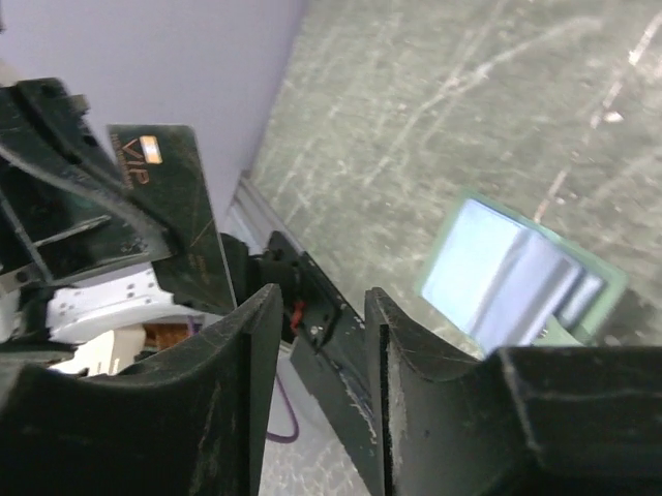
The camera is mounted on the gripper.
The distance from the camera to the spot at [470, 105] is 35.1 cm.
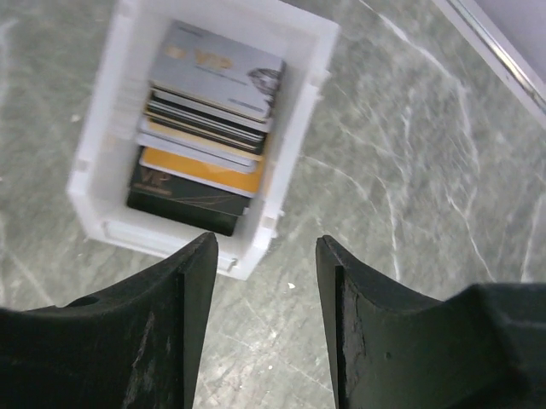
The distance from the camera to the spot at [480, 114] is 29.3 cm.
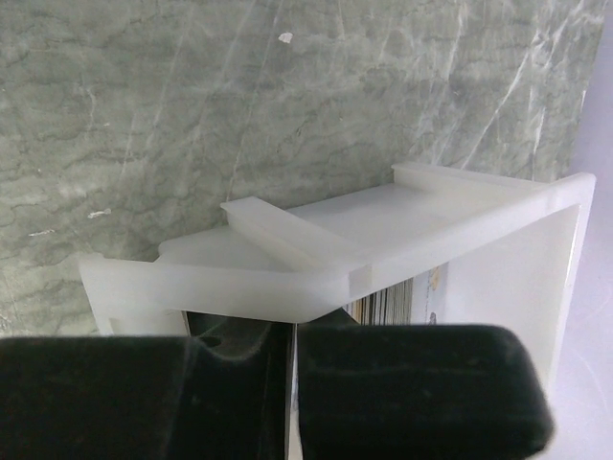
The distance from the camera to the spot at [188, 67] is 12.9 cm.
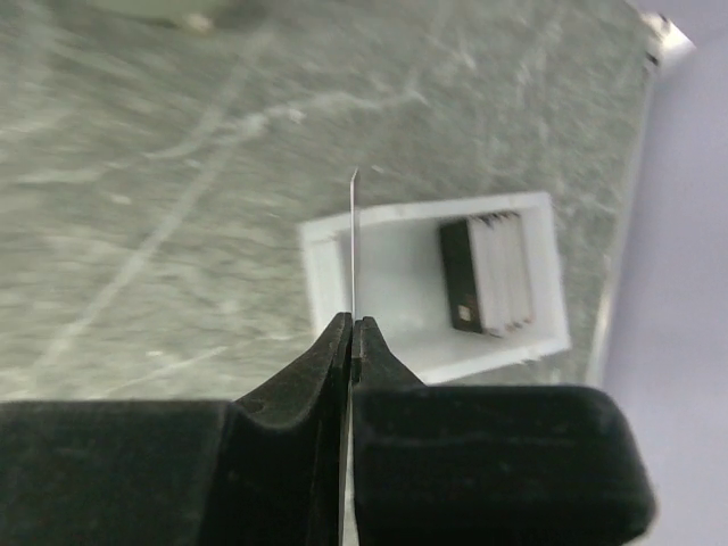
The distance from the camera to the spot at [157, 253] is 31.1 cm.
